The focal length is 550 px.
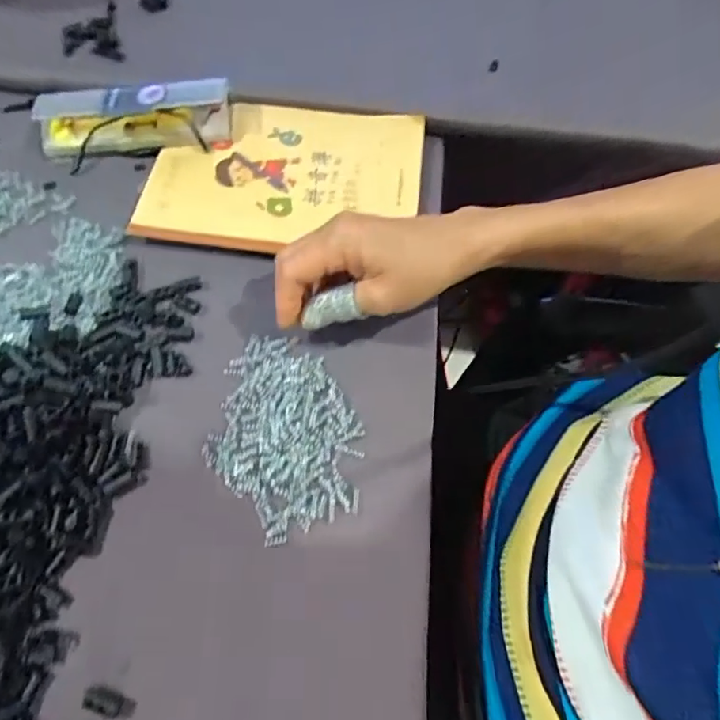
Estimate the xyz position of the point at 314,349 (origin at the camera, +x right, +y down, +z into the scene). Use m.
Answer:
(-0.032, -0.009, 0.368)

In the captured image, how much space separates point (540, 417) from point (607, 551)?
12.6cm

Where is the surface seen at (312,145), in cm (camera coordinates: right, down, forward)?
(-3.9, -17.4, 42.3)

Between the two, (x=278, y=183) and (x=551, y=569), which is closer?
(x=551, y=569)

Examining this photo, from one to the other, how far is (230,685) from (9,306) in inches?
10.90

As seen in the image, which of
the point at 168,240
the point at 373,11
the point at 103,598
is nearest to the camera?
the point at 103,598

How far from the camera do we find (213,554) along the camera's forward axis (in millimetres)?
337

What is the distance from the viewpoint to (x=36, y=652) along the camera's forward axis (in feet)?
0.94

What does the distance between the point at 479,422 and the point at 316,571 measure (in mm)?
165

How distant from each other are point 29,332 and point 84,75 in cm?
26.4

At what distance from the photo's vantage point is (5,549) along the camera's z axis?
0.953 ft

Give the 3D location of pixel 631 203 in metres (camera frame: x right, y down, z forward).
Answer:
(0.170, -0.101, 0.349)

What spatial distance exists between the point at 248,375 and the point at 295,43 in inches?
22.68

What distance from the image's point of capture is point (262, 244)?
38.8 centimetres

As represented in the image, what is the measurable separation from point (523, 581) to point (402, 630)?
0.07 m

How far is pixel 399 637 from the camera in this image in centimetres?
32.1

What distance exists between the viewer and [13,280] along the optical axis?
369 millimetres

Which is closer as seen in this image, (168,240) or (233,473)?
(233,473)

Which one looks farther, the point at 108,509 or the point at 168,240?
the point at 168,240

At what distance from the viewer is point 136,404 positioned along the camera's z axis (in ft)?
1.13

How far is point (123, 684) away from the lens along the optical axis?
295 mm

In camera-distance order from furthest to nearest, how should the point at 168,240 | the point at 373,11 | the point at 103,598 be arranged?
the point at 373,11, the point at 168,240, the point at 103,598

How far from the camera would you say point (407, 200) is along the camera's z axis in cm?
40.7
